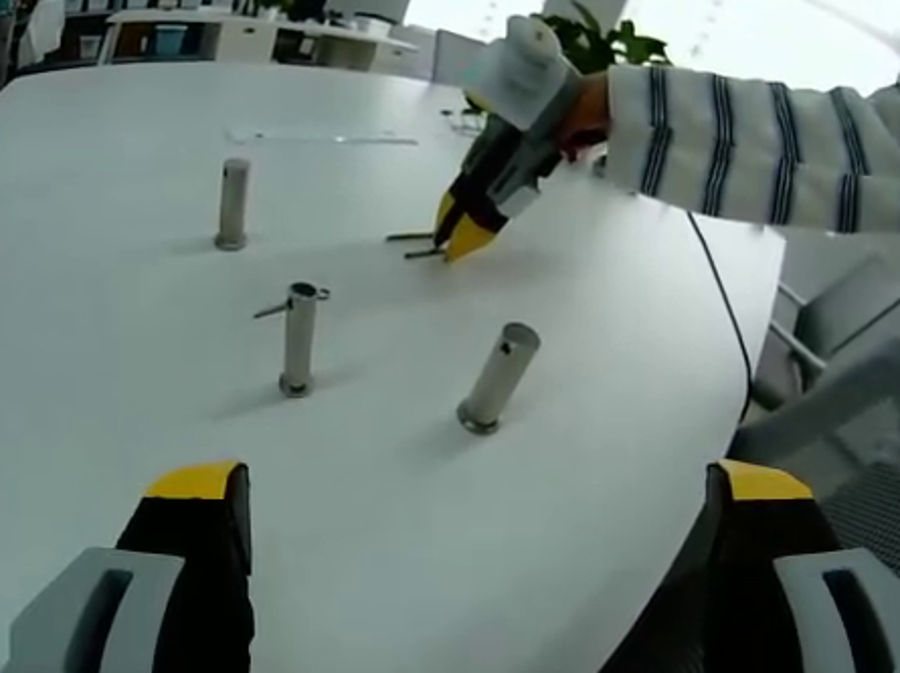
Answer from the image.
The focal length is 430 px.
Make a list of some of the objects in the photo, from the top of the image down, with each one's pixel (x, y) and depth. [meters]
- white desk: [227, 35]; 2.022 m
- silver metal cylinder: [231, 235]; 0.275 m
- silver metal cylinder: [302, 298]; 0.174 m
- silver metal cylinder: [518, 344]; 0.197 m

